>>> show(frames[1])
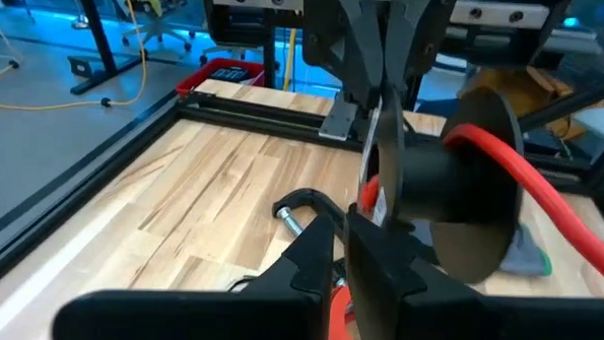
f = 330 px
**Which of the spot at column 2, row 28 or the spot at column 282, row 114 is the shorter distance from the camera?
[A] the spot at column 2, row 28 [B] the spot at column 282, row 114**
[B]

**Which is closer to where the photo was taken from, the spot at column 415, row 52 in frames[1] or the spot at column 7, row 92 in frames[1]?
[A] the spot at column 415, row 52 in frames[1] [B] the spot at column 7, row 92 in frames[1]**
[A]

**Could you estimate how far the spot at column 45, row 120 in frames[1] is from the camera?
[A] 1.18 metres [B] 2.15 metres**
[B]

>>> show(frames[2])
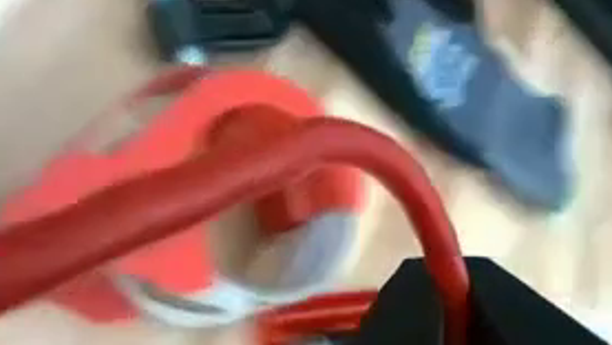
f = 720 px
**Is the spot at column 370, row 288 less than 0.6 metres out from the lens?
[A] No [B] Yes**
[B]

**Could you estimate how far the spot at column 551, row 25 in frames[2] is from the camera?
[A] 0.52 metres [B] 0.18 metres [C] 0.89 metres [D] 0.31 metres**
[A]

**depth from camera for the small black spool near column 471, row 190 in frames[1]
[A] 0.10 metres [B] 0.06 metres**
[A]

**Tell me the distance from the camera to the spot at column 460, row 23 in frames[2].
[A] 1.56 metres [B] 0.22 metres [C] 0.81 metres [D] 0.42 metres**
[D]

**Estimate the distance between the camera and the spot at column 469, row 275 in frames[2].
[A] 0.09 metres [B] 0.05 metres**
[A]

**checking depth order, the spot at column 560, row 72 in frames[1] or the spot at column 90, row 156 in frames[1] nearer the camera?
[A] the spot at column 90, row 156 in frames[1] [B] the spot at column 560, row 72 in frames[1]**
[B]

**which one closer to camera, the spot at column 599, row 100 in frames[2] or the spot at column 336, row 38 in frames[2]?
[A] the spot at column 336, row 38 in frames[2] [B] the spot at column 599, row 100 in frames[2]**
[A]

